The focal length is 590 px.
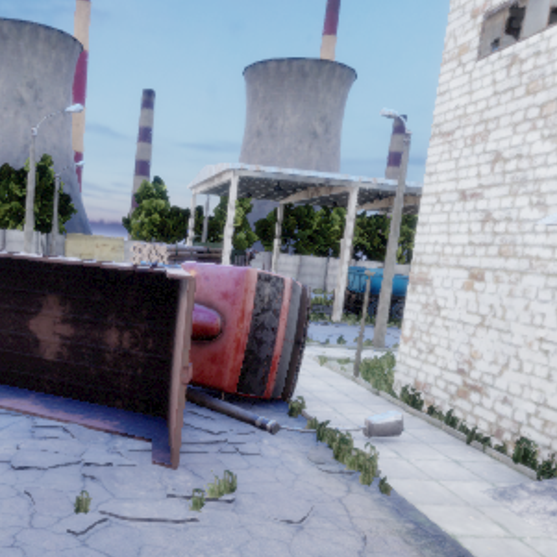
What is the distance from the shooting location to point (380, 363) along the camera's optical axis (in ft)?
63.9

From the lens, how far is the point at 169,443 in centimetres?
998

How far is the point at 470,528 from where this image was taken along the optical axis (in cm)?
883

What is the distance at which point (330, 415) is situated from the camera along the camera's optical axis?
14.1m

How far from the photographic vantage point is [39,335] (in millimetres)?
12101

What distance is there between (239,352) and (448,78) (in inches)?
353

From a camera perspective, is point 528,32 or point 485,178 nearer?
point 485,178

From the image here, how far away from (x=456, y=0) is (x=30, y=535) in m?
16.0

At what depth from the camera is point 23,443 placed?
9.20m

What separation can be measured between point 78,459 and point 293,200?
3779 centimetres

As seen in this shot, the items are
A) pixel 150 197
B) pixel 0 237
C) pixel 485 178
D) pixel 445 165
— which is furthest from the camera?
pixel 150 197

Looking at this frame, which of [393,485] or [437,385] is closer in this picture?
[393,485]

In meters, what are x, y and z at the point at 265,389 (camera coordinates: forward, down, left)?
(13.74, 2.61, 0.39)

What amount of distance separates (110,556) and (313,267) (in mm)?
57797

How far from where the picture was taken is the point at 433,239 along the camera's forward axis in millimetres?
16342

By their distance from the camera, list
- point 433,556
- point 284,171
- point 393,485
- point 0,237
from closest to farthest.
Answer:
point 433,556 → point 393,485 → point 284,171 → point 0,237

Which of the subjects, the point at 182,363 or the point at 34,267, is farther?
the point at 34,267

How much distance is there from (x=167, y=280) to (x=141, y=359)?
171 cm

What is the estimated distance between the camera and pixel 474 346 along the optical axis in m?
14.3

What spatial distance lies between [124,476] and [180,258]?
2698 centimetres

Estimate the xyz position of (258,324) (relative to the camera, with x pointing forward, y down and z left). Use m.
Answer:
(14.10, 1.13, 0.58)

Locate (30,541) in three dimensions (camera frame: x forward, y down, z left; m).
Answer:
(6.26, 3.09, 2.89)

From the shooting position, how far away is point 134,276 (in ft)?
38.1
